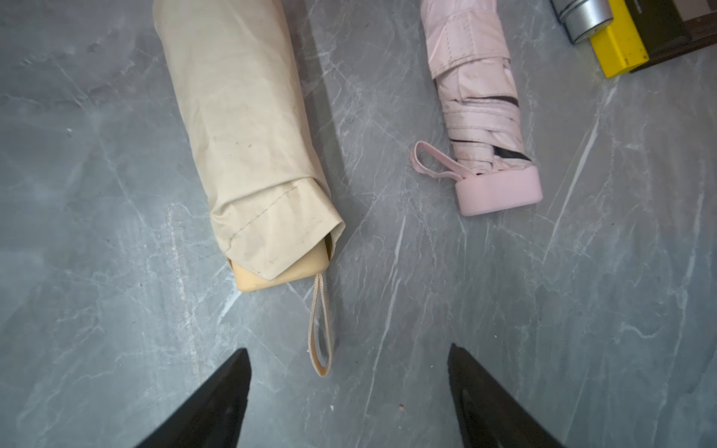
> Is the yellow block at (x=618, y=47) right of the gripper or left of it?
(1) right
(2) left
(1)
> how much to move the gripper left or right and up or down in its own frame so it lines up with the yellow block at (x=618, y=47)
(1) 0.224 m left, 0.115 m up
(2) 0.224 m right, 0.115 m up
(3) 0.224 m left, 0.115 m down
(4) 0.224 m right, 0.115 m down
(2)
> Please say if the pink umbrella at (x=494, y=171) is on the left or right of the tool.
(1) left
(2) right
(2)
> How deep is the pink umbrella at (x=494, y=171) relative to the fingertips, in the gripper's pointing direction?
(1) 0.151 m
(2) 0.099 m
(2)
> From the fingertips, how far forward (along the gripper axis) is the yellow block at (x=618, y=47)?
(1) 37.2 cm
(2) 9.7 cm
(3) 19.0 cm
(3)
